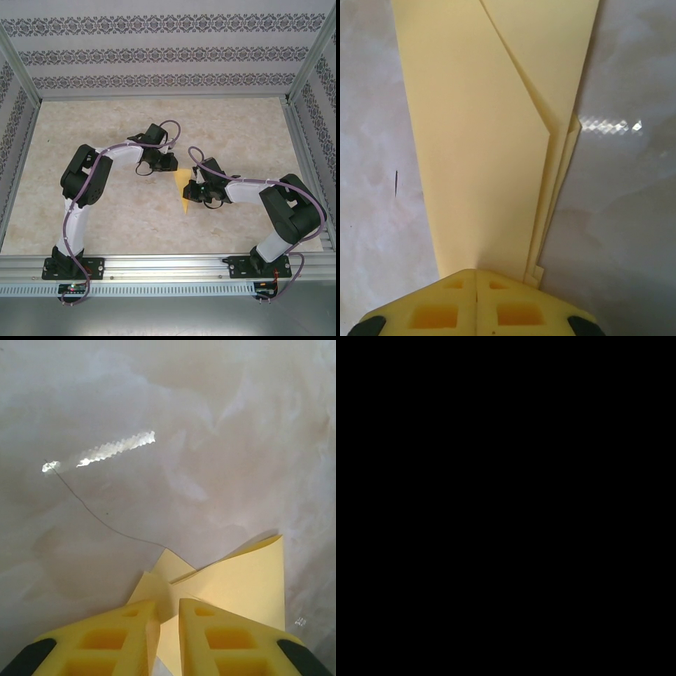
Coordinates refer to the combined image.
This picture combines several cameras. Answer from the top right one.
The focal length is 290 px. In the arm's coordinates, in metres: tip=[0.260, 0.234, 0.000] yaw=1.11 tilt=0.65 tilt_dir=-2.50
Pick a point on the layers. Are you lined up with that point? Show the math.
Layers: pixel (477, 143)
Where the gripper would land, going straight down: (482, 282)
Error right in the image: about 0.000 m
Error up in the image: about 0.046 m
Image right, in the arm's axes = (cos(yaw), sin(yaw)) = (cos(1.11), sin(1.11)) = (0.445, 0.896)
Image up, in the arm's axes = (-sin(yaw), cos(yaw)) = (-0.896, 0.445)
Move = error right * image right + error up * image up = 0.000 * (0.445, 0.896) + 0.046 * (-0.896, 0.445) = (-0.041, 0.020) m
New position = tip + move = (0.260, 0.234) + (-0.041, 0.020) = (0.219, 0.254) m
Distance to move = sqrt((-0.041)^2 + 0.020^2) = 0.046 m
Lined up (within 0.02 m)? 0.046 >= 0.02, so no
